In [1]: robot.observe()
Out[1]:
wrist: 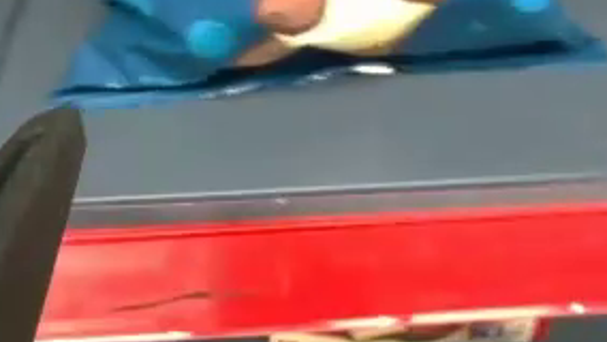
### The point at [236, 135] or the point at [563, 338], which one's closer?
the point at [236, 135]

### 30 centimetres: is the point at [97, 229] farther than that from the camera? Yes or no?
no

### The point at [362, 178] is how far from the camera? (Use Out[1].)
approx. 24.1 centimetres

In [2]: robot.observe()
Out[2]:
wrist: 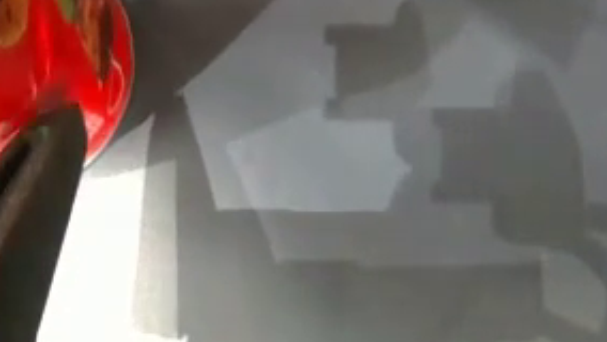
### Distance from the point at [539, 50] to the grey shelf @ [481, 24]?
approx. 1.7 centimetres

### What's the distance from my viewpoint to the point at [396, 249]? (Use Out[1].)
approx. 23.9 centimetres

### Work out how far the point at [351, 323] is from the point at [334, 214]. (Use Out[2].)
approx. 2.7 centimetres

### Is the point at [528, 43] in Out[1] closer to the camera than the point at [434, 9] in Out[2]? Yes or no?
no

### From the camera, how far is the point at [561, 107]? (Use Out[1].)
approx. 26.8 centimetres

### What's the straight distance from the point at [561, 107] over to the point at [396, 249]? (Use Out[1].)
approx. 8.9 centimetres

